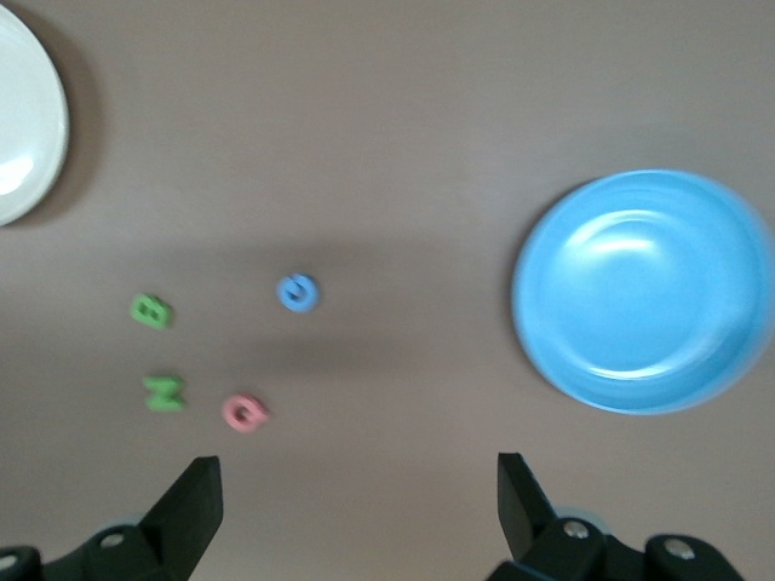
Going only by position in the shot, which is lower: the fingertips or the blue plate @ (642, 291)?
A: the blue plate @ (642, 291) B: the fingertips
B
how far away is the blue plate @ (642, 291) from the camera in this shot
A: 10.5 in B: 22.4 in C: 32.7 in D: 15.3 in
D
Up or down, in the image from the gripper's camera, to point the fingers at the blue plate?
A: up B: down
A
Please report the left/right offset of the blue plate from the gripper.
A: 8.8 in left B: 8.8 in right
B
